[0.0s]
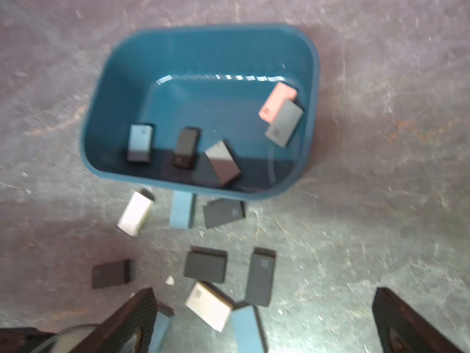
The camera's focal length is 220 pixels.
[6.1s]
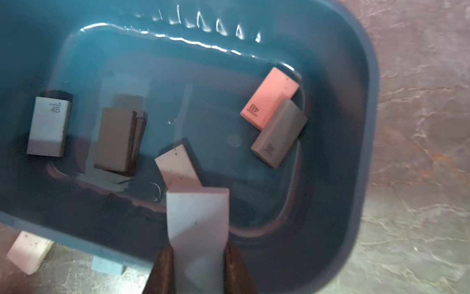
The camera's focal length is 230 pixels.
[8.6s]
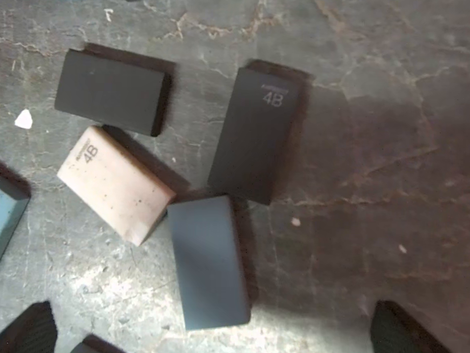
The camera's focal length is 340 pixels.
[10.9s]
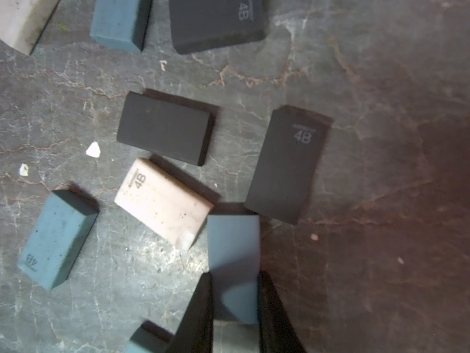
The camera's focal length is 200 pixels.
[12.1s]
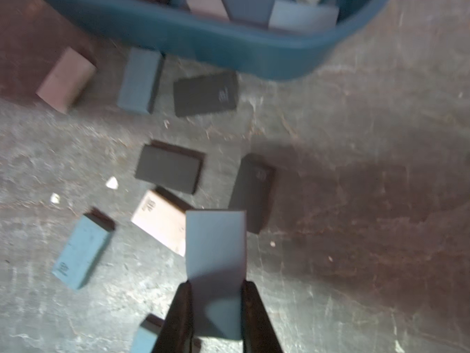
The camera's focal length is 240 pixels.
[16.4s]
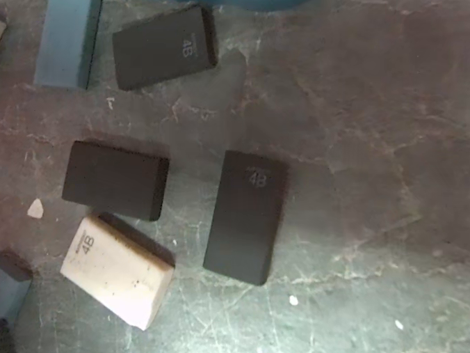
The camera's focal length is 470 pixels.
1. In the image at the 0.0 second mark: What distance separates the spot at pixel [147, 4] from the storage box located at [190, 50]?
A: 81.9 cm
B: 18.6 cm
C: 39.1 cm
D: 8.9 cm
B
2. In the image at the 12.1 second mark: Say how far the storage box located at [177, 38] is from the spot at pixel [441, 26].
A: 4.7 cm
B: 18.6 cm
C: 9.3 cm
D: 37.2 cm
B
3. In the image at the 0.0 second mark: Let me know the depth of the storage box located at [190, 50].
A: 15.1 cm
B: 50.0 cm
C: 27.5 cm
C
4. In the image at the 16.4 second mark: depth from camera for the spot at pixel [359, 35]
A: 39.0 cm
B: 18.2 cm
B
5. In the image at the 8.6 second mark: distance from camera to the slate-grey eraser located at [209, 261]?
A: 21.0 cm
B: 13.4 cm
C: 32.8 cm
B
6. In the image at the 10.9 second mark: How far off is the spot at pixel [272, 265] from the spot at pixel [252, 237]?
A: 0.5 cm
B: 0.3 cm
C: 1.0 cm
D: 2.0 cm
D
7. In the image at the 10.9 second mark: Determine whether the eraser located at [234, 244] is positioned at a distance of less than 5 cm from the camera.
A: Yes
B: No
B
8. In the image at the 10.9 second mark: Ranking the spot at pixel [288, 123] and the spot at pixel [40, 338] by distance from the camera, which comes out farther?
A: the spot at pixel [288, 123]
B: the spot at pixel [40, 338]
B
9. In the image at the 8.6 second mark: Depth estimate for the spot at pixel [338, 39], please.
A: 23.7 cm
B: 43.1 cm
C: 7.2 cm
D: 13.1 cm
D
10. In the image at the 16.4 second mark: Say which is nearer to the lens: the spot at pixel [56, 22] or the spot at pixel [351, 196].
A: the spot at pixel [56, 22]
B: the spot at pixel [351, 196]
B
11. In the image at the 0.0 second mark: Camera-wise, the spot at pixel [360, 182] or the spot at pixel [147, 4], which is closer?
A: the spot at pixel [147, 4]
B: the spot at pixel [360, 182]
B
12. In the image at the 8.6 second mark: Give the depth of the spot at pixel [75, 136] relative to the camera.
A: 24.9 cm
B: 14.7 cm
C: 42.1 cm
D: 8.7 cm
B
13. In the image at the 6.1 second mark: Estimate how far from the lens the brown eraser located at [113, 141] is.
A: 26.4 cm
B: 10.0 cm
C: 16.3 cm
C
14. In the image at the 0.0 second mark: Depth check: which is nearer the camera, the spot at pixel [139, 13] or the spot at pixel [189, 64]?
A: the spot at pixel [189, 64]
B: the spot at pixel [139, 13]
A
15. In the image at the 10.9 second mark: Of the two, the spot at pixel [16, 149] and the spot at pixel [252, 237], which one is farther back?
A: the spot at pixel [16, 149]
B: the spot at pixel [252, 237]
A
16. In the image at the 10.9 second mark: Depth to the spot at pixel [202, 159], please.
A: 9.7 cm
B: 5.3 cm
A
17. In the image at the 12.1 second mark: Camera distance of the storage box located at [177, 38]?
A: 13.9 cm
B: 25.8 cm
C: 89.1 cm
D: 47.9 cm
A
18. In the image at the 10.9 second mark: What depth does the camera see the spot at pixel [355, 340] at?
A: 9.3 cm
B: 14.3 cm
A
